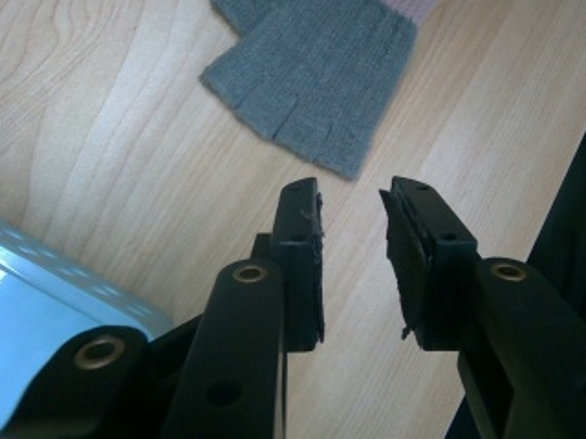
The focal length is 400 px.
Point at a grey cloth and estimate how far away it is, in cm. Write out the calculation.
Location: (306, 75)
Opposite edges: (243, 37), (387, 100)
Size in pixels = sqrt((387 - 243)**2 + (100 - 37)**2) = 157 px
True size ~ 8.5 cm
Distance = focal length * true size / size in pixels = 400 * 8.5 / 157 = 21.7 cm
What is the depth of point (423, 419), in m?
0.204
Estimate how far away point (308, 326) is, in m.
0.089
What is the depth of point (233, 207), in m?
0.199
